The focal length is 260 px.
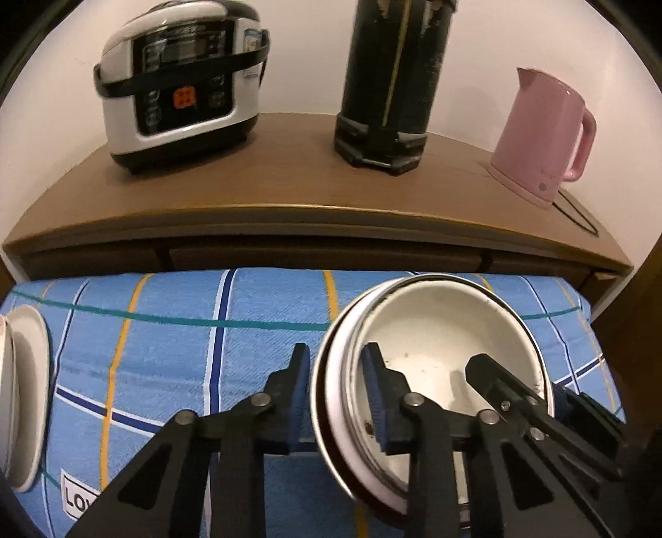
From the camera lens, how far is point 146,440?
0.097 metres

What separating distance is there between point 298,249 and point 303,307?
0.060 m

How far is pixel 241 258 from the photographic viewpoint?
215mm

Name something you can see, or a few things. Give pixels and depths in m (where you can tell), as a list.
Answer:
- brown wooden sideboard (290, 186): 0.206 m
- pink kettle (542, 137)
- tall black flask (389, 83): 0.174 m
- rice cooker (182, 83)
- blue checked cloth (166, 352): 0.137 m

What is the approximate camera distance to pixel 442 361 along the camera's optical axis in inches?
5.41

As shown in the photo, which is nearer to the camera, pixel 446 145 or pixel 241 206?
pixel 241 206

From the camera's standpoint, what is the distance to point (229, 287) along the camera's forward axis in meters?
0.179

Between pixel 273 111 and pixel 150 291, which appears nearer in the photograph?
pixel 150 291

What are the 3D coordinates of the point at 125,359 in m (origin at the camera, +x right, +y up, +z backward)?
(-0.144, -0.052, -0.126)

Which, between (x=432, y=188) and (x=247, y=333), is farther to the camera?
(x=432, y=188)

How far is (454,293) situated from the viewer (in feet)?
0.394

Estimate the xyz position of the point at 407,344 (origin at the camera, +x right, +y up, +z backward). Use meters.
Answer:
(0.041, -0.034, -0.136)

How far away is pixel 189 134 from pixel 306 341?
0.736 feet

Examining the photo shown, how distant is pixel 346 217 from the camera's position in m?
0.196

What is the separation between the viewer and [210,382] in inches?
5.20

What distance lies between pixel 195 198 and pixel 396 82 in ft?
0.674

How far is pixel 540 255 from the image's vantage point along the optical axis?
256mm

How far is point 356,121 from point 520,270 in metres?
0.267
